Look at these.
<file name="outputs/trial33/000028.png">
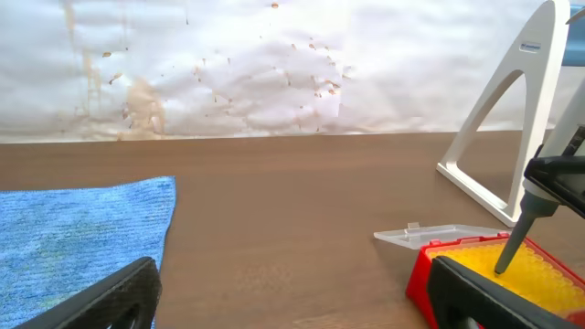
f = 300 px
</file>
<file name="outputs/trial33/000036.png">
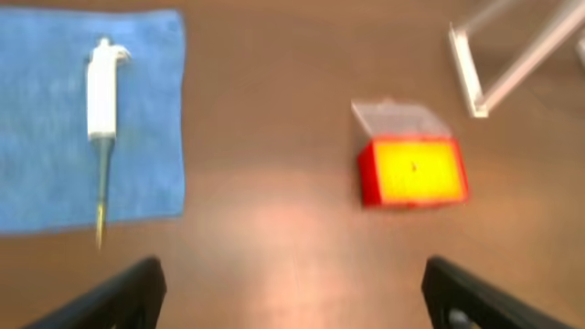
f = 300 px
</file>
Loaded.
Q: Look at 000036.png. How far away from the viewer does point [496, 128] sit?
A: Approximately 49.4cm
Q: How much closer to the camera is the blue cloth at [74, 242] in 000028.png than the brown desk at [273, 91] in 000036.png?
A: 11.6cm
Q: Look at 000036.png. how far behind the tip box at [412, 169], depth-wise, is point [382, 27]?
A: Approximately 12.7cm
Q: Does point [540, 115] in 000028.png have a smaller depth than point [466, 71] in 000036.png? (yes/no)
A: Yes
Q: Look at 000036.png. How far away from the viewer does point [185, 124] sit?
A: Approximately 41.1cm
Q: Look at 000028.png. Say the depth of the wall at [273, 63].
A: Approximately 57.2cm
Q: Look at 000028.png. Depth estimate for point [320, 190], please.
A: Approximately 46.3cm
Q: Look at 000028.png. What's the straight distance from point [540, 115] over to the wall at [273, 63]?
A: Approximately 42.1cm
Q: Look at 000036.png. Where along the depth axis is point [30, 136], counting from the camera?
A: Approximately 37.0cm
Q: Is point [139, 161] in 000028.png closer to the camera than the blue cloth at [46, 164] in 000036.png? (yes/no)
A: No
